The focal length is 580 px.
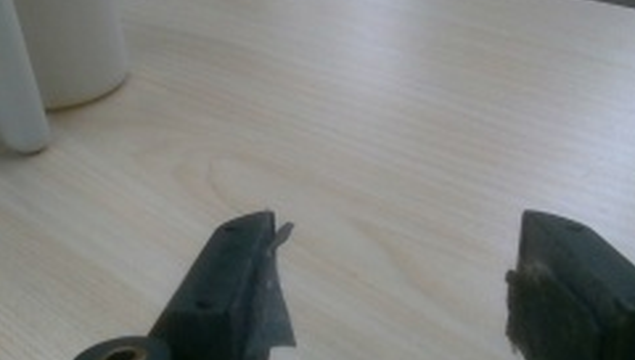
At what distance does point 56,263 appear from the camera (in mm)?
190

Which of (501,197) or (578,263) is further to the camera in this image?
(501,197)

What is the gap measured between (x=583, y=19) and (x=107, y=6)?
1.001 feet

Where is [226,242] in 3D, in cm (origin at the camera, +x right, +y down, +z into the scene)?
(-1.4, 1.0, 9.2)

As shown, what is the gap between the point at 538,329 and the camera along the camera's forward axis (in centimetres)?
8.8

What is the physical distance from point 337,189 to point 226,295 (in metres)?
0.151

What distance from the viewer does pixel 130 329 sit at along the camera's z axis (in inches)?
6.54

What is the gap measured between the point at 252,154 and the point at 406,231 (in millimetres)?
78

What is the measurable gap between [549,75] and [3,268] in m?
0.276

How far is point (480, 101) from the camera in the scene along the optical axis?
0.940 feet

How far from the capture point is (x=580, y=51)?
1.132ft

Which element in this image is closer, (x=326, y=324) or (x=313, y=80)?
(x=326, y=324)

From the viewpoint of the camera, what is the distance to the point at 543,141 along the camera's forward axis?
10.06 inches

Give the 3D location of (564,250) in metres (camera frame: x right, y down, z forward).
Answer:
(0.035, 0.010, 0.080)

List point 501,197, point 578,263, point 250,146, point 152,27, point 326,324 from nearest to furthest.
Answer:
point 578,263 < point 326,324 < point 501,197 < point 250,146 < point 152,27

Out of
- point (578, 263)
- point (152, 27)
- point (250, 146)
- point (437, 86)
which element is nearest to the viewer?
point (578, 263)

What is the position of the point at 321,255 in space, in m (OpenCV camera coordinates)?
(0.002, 0.025, 0.192)

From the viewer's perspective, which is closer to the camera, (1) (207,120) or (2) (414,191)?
(2) (414,191)

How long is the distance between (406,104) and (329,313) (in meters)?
0.143

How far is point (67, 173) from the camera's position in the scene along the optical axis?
0.233 m

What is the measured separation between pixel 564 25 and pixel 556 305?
0.351 meters

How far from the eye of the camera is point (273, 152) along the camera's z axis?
0.246 metres

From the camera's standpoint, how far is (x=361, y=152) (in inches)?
9.70
